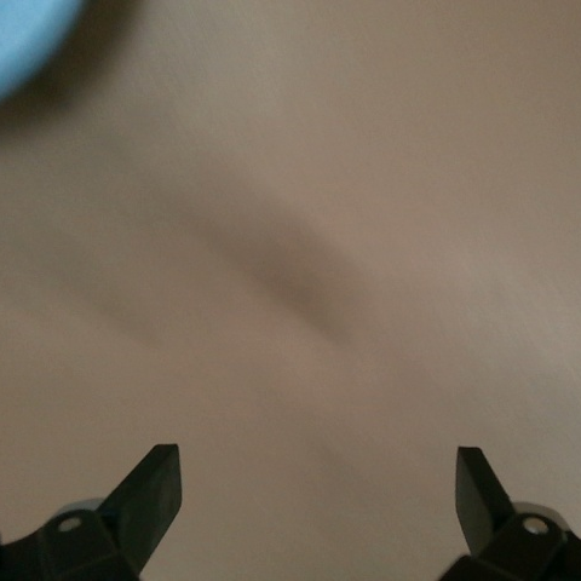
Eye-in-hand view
Taken left-right from the claw, the sky blue plate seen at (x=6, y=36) is located 5.1 inches to the left.
Measured in the wrist cam image, the sky blue plate's vertical distance from the end effector's aim line is 6.5 inches up.
The along-axis distance from the fingertips to the sky blue plate works out to 1.6 inches.
